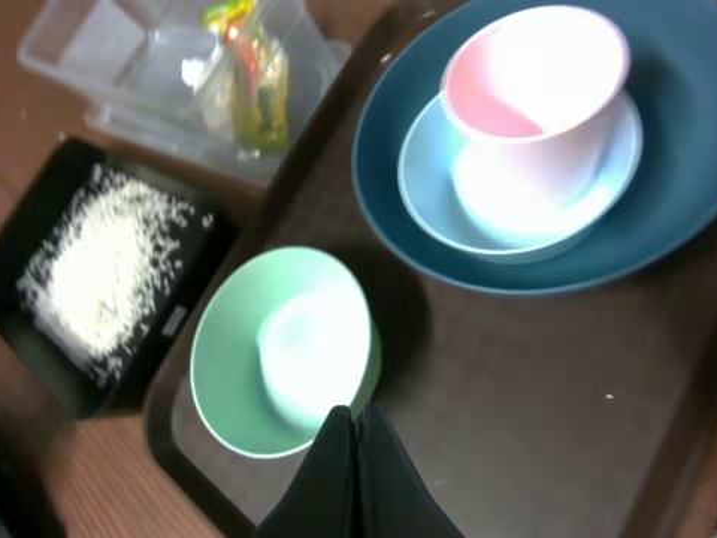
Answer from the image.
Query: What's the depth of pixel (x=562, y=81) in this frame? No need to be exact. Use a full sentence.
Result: Pixel (x=562, y=81) lies at roughly 23 cm from the camera.
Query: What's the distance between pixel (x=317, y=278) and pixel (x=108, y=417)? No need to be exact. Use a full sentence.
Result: The direct distance between pixel (x=317, y=278) and pixel (x=108, y=417) works out to 19 cm.
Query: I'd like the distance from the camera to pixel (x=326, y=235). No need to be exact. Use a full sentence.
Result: Relative to the camera, pixel (x=326, y=235) sits at a depth of 35 cm.
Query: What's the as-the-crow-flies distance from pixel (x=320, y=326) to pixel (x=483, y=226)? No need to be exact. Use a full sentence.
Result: The distance separating pixel (x=320, y=326) and pixel (x=483, y=226) is roughly 12 cm.
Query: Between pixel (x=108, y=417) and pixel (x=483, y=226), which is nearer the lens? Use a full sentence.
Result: Comparing pixel (x=483, y=226) and pixel (x=108, y=417), the smaller distance from the camera belongs to pixel (x=483, y=226).
